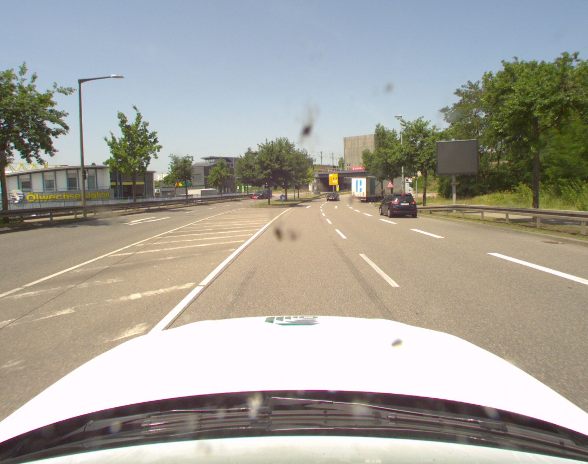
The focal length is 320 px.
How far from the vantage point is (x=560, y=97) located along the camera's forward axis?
1080cm

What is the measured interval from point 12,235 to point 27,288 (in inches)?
379

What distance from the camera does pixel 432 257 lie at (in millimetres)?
7973

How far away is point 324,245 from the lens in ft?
32.1

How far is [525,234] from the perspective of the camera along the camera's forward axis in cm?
1205

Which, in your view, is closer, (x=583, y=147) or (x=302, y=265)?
(x=302, y=265)

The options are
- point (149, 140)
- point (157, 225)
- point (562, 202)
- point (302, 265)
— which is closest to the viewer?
point (302, 265)

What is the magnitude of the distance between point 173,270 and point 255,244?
3743 mm

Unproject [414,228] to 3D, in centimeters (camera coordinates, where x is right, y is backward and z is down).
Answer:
(534, -1467, -21)

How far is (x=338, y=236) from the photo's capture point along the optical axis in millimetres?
12020

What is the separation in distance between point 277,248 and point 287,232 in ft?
12.9

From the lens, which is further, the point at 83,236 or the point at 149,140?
the point at 149,140

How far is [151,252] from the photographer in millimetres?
8792

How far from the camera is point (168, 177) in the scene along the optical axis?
37.0m

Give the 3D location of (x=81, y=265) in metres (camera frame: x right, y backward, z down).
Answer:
(-4.70, -7.20, 0.71)

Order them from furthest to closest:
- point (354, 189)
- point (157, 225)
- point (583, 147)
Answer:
point (354, 189) → point (583, 147) → point (157, 225)

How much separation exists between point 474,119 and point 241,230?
31367 millimetres

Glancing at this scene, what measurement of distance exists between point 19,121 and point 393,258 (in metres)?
16.2

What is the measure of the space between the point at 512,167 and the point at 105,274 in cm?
3953

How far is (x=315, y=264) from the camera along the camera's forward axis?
714 centimetres

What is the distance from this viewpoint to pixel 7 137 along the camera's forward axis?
45.5ft

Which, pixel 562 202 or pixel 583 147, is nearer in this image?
pixel 583 147

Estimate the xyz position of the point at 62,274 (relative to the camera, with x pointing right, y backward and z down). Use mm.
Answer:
(-4576, -6449, 807)
